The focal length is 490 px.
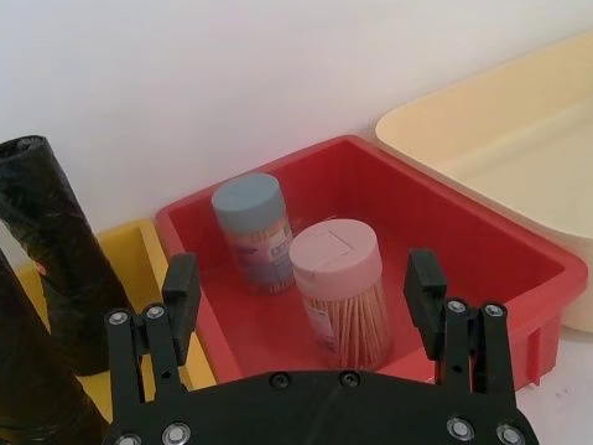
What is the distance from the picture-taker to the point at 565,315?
292mm

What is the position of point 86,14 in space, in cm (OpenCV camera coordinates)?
(-13.7, -13.5, 31.0)

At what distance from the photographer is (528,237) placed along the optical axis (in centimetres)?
27.0

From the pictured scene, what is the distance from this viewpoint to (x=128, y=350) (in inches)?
5.48

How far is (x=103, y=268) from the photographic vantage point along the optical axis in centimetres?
32.8

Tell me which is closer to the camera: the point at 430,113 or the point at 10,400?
the point at 10,400

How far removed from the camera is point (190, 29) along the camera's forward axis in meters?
0.345

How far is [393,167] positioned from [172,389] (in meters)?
0.275

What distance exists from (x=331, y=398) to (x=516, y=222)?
8.42 inches

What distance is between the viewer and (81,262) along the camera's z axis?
30.9 cm

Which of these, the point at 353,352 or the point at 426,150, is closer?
the point at 353,352

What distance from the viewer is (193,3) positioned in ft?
1.115

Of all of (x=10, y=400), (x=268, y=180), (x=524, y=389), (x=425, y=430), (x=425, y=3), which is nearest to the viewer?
(x=425, y=430)

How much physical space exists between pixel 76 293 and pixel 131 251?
0.214 feet

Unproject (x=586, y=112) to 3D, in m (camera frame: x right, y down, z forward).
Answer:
(0.309, -0.118, 0.520)

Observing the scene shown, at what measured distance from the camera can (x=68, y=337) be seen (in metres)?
0.325

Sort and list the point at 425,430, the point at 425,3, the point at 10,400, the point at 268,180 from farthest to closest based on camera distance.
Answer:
1. the point at 425,3
2. the point at 268,180
3. the point at 10,400
4. the point at 425,430

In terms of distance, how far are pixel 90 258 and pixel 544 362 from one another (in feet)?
0.916

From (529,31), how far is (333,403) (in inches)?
20.21

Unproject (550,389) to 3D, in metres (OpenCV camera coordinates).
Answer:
(0.139, 0.092, 0.269)

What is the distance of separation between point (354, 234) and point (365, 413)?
177 millimetres

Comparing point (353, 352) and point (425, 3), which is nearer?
point (353, 352)

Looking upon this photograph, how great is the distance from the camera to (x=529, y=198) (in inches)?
16.64
